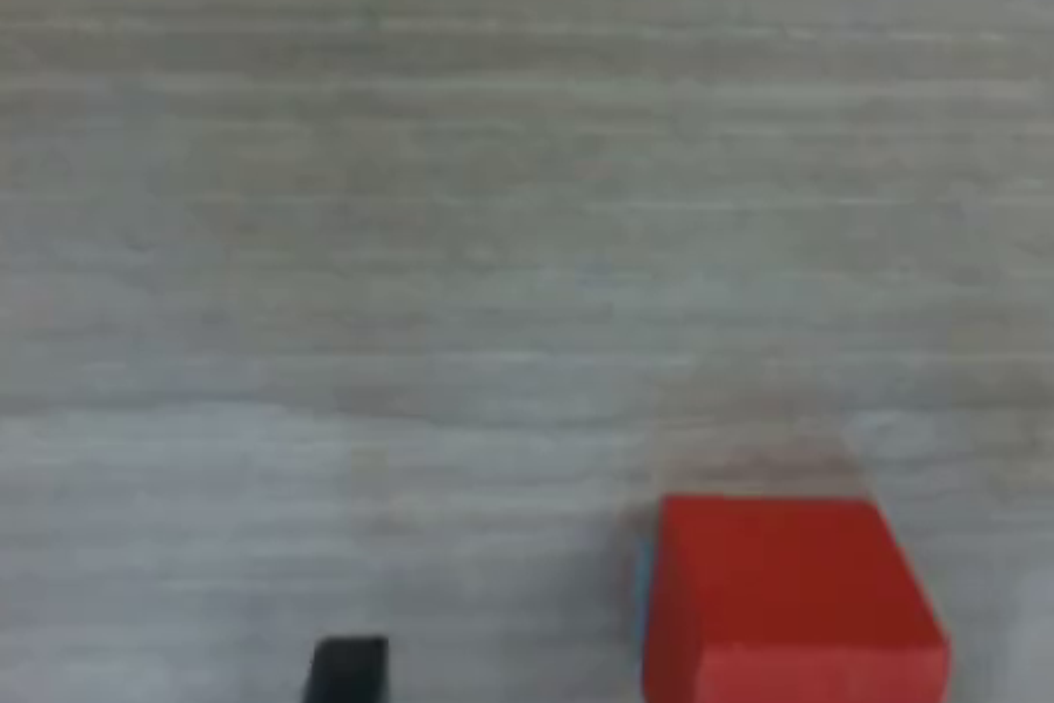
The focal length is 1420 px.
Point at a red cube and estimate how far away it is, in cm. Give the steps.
Position in the image: (789, 622)
Opposite edges: (647, 615), (934, 615)
Size in pixels = 934 - 647 = 287 px
True size ≈ 3.2 cm
Depth = focal length × true size / size in pixels = 1420 × 3.2 / 287 = 15.8 cm
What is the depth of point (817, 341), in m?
0.158
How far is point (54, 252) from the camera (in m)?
0.150
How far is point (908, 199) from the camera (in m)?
0.153
